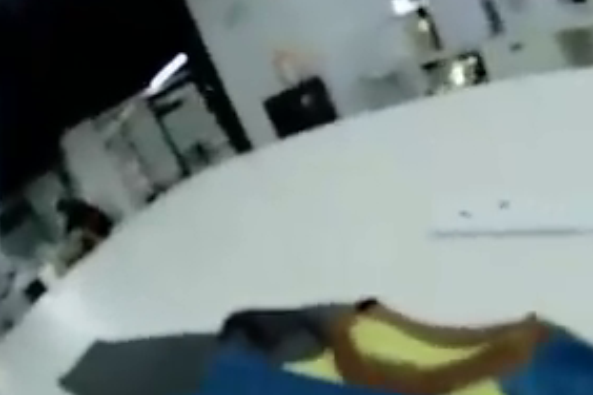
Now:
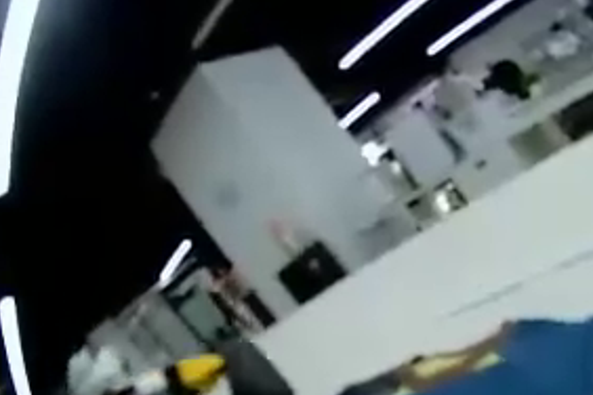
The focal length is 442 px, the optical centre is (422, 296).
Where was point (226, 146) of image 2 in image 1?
out of view
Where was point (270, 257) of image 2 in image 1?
[263, 83]
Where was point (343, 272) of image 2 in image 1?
[335, 115]
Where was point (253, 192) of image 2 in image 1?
[263, 13]
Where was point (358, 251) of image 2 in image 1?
[356, 98]
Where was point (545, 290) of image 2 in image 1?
out of view
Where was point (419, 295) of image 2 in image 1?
[408, 180]
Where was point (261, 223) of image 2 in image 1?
[264, 49]
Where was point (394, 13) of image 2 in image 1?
out of view
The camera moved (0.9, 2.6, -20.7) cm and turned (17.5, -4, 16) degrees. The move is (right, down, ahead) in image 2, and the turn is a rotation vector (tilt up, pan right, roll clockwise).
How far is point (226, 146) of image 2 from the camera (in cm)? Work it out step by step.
In image 1: out of view, so can't triangulate
Estimated depth ≈ 285.3 cm
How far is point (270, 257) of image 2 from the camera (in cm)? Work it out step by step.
In image 1: (263, 83)
Lens distortion: too large to triangulate
Estimated depth ≈ 317.0 cm
